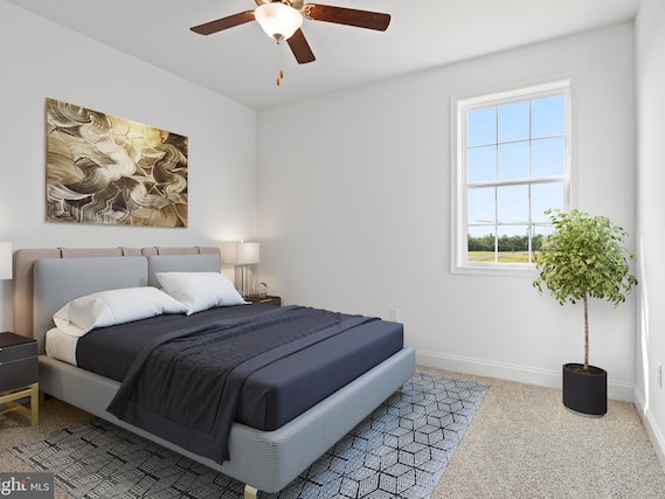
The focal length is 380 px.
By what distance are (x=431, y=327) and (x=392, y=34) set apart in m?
2.63

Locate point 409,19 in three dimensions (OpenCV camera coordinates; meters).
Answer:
(0.59, -1.74, 2.87)

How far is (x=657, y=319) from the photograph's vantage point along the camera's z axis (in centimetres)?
223

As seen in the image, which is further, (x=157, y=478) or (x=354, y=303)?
(x=354, y=303)

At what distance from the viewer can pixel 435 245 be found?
3670 mm

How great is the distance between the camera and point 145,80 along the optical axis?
3720 millimetres

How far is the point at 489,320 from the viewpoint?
3407 millimetres

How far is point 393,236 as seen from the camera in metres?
3.91

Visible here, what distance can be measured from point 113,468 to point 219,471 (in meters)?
0.64

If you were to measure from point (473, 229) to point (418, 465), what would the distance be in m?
2.25

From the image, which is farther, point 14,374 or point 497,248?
point 497,248

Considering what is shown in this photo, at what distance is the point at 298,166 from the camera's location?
458 cm

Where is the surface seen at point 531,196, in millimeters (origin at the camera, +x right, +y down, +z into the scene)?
(1776, -469, 3344)

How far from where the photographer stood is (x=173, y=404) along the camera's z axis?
77.6 inches

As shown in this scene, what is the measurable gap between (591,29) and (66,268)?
14.7ft

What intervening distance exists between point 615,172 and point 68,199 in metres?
4.35

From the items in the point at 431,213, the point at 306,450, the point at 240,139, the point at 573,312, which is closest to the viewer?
the point at 306,450

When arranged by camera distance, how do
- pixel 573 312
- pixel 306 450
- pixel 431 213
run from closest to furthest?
pixel 306 450 < pixel 573 312 < pixel 431 213

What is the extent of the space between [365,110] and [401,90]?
434 mm

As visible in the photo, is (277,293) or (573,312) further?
(277,293)

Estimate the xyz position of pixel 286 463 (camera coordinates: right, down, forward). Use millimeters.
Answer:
(-197, 940, 1690)

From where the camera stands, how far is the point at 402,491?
1.86 metres

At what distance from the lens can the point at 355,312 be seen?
416 centimetres
